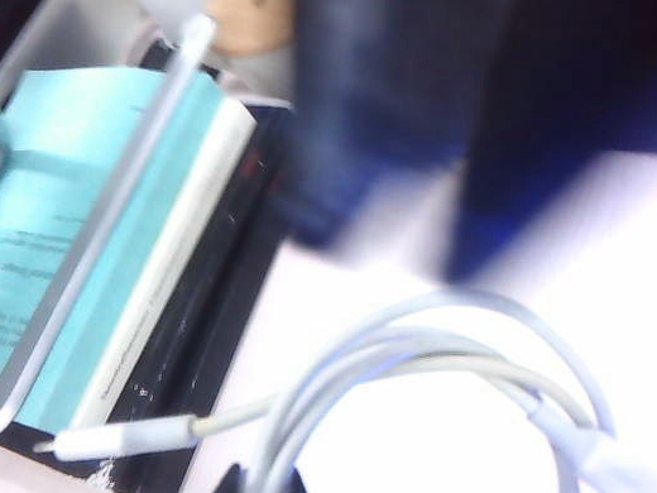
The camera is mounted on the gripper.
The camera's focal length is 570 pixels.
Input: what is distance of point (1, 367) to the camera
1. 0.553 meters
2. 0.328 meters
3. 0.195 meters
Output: 2
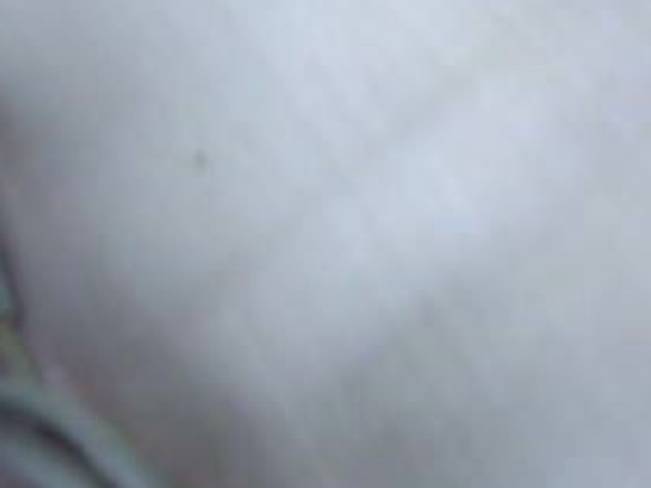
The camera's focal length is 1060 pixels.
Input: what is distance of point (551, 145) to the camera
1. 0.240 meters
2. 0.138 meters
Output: 2
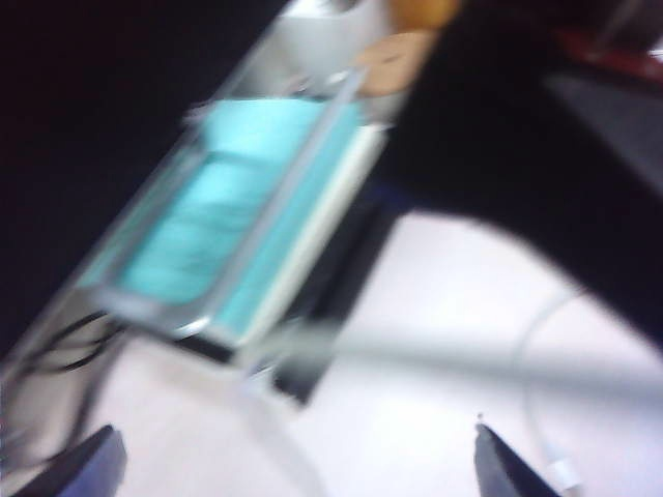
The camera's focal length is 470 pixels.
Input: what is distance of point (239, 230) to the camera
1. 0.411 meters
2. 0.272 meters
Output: 1
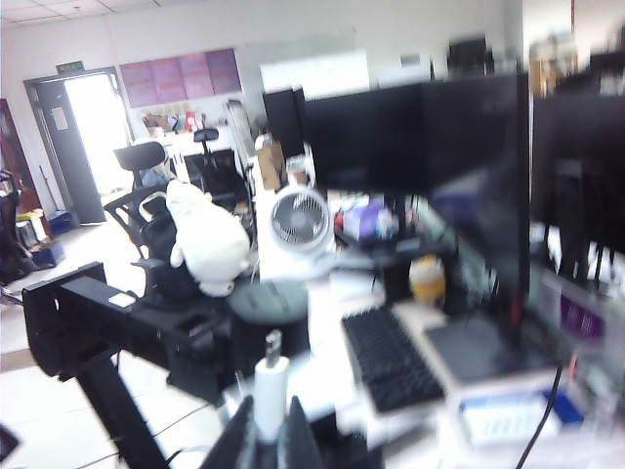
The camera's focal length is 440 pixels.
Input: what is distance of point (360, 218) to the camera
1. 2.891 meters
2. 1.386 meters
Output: 2
